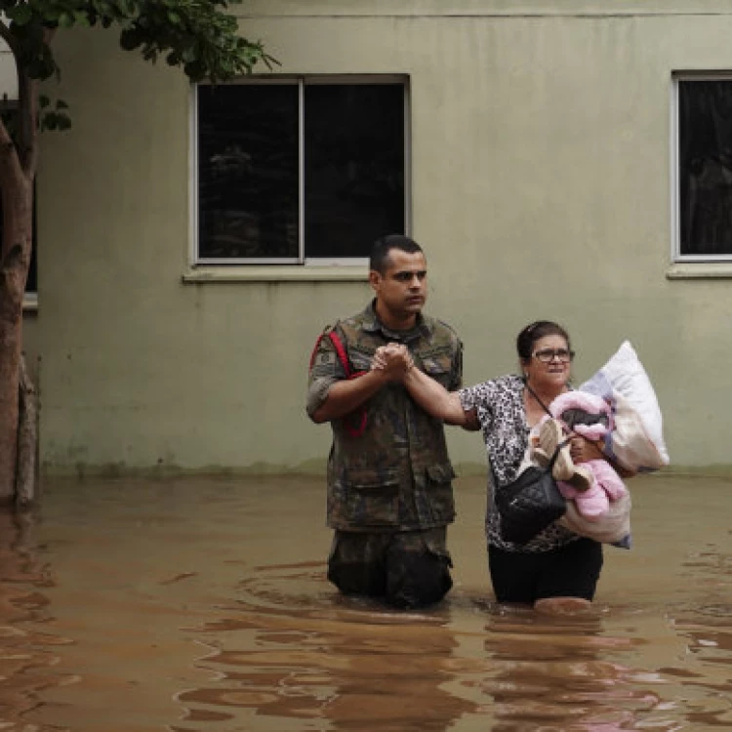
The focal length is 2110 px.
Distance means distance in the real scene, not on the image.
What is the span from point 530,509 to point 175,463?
9079 mm

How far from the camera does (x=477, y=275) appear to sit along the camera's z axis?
17891mm

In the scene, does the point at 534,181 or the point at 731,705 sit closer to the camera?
the point at 731,705

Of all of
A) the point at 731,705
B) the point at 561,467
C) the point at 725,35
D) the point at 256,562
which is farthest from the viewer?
the point at 725,35

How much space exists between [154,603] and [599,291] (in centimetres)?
842

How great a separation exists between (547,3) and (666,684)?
1082cm

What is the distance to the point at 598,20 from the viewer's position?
17.8 m

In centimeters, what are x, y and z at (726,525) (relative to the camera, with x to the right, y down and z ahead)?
(243, 107, 1416)

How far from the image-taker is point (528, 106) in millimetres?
17859

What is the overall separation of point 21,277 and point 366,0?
13.3 ft

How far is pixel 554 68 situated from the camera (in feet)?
58.5

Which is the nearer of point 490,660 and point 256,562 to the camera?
point 490,660

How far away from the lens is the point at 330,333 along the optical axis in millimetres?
9766

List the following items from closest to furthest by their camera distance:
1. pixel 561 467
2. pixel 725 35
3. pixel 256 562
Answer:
pixel 561 467 → pixel 256 562 → pixel 725 35

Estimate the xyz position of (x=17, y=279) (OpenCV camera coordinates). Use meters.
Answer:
(-2.63, -0.65, 15.84)

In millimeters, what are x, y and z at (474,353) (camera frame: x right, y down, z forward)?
(923, -104, 17859)

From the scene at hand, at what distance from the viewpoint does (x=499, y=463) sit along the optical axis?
945 centimetres

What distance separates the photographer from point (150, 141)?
1795 cm

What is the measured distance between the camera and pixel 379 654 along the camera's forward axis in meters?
8.45

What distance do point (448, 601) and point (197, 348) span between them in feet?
26.5

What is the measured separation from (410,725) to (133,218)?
11429 mm

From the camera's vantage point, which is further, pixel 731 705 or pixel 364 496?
pixel 364 496

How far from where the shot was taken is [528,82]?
17.8 meters
